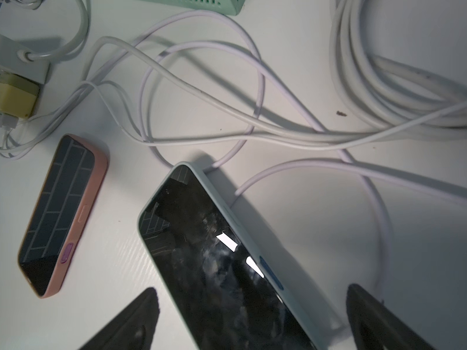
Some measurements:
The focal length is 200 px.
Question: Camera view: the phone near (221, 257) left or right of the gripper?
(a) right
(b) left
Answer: b

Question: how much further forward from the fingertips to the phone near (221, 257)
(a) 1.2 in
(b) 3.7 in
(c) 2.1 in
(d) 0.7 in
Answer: a

